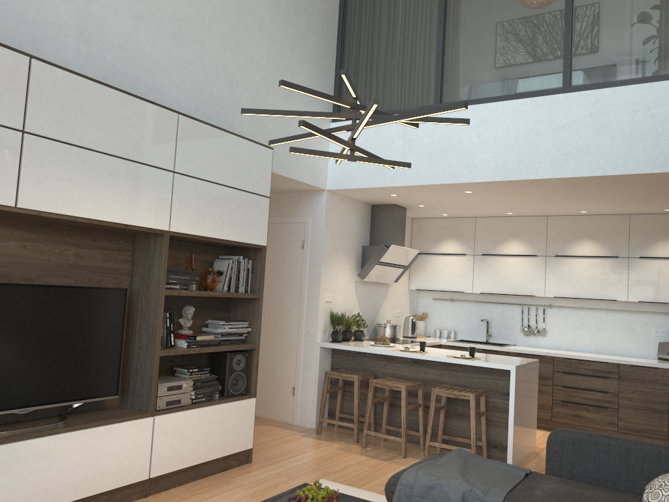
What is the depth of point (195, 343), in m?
4.138
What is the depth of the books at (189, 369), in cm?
424.2
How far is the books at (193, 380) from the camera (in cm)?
422.4
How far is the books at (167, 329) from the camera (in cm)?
395.6
